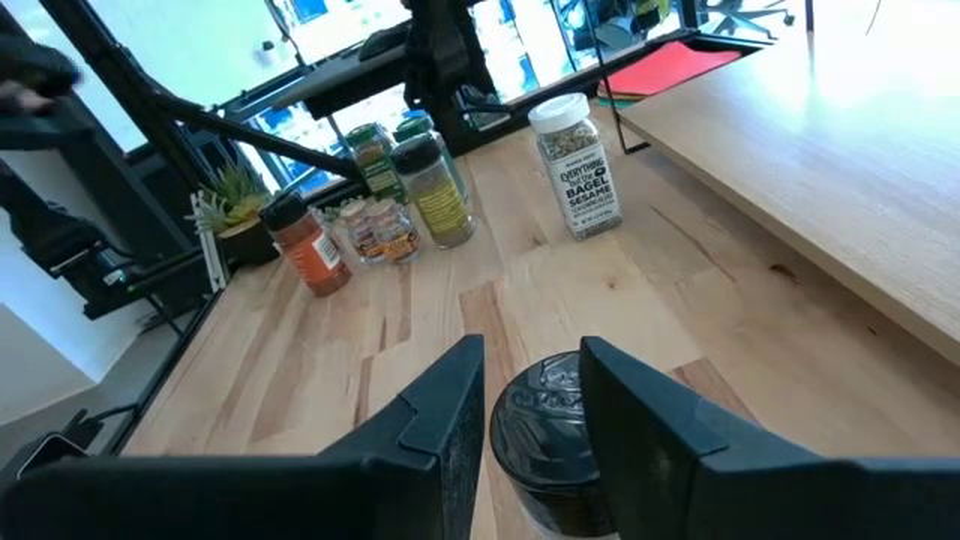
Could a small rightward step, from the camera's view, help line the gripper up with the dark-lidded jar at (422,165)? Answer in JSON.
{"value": "no"}

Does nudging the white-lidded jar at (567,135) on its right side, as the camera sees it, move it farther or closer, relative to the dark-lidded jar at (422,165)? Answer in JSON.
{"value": "closer"}

